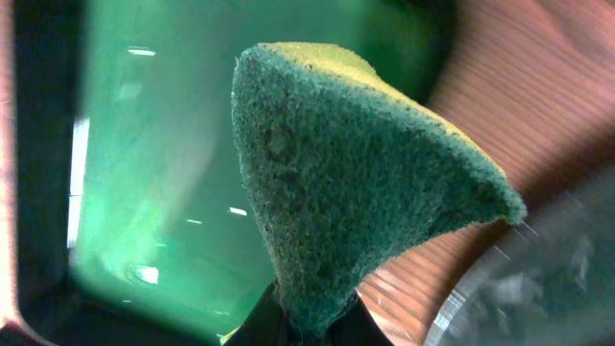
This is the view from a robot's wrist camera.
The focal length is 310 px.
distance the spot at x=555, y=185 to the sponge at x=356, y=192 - 15.0 centimeters
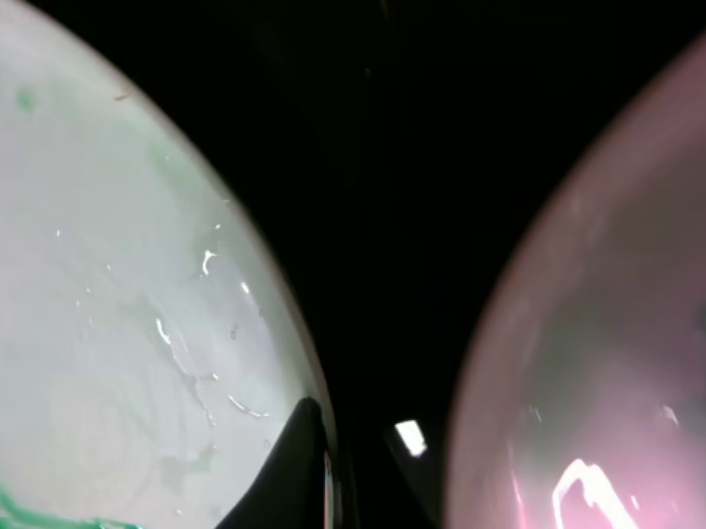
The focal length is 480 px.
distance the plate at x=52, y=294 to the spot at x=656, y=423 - 13.3 centimeters
